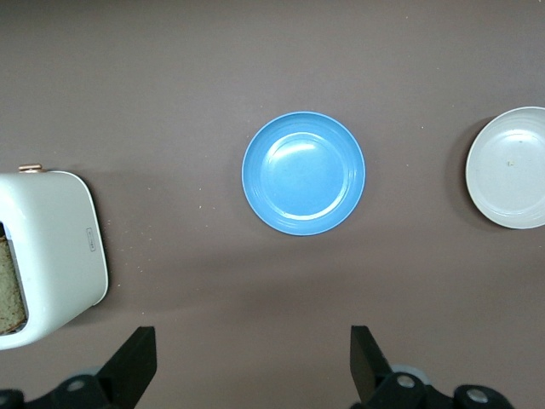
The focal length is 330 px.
Question: State the lateral offset of the bread slice located at (12, 307) with respect to the gripper tips. In centimetres, please.
Answer: left: 31.2 centimetres

Question: To aim at the toaster located at (48, 215), where should the TCP go, across and up or down, in centimetres?
Answer: left: 29.0 centimetres, up: 2.9 centimetres

Question: I need to know whether the blue plate located at (303, 164) is less than 20 centimetres from the hand's fingertips.
Answer: no

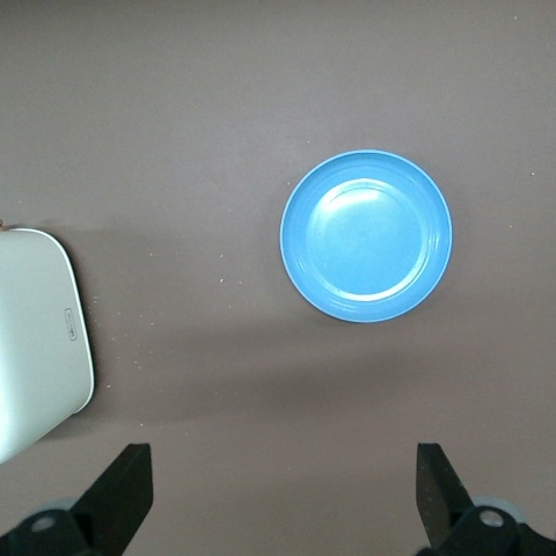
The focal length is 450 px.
Question: State the lateral offset of the toaster located at (15, 356) with respect to the gripper tips. In centimetres, please.
Answer: left: 26.8 centimetres

Question: To aim at the blue plate located at (365, 232), where should the TCP go, across and up or down, in centimetres?
Answer: right: 7.0 centimetres, up: 8.9 centimetres

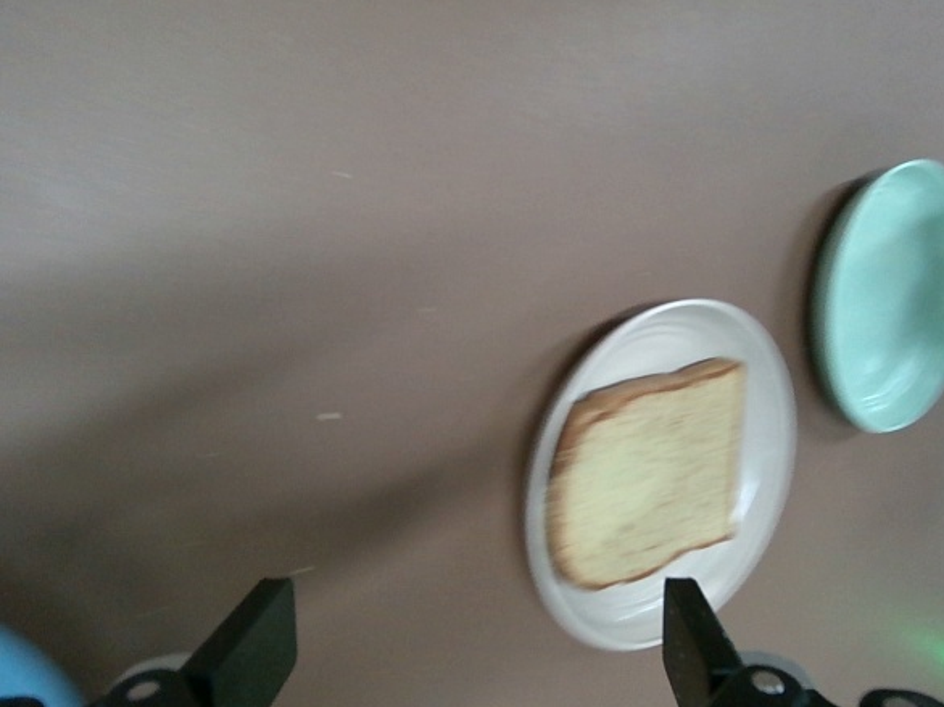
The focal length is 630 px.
Question: State the lateral offset of the bread slice located at (641, 488) with respect to the gripper tips. In centimetres, please.
Answer: right: 7.8 centimetres

